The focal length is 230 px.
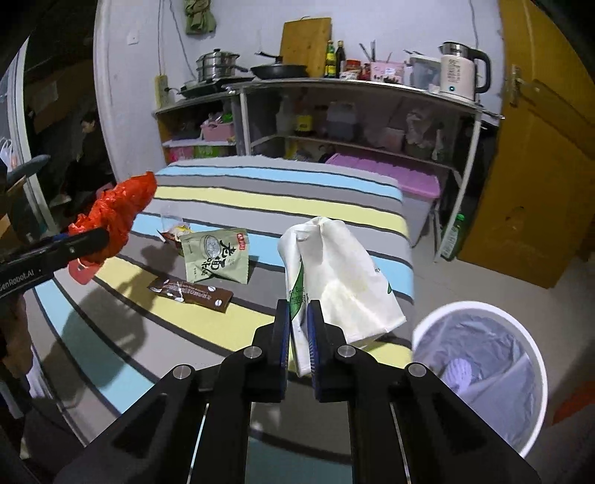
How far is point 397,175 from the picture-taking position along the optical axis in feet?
2.992

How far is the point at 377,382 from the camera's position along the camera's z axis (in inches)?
2.38

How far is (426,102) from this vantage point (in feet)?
2.401

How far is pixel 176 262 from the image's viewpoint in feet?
0.822

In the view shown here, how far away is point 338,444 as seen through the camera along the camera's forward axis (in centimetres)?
10.9

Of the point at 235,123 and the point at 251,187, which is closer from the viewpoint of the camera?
the point at 251,187

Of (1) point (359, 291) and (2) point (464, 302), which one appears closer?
(1) point (359, 291)

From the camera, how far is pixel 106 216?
5.61 inches

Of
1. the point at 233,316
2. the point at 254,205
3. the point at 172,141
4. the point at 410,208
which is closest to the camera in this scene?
the point at 233,316

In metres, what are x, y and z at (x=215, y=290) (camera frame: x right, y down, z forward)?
(-0.078, 0.039, 0.209)

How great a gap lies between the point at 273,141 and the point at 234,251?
3.955ft

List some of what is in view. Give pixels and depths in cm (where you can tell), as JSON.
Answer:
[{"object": "white bin", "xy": [535, 357]}, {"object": "white paper bag", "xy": [335, 276], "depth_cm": 13.6}]

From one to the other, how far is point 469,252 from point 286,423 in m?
1.157

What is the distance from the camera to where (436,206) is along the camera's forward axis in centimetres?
117.2

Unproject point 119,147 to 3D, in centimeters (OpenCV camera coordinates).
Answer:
(-110.3, -63.5, 100.1)

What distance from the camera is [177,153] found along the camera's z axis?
4.262 feet

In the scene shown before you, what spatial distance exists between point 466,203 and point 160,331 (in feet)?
3.921

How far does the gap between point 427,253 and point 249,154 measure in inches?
40.04
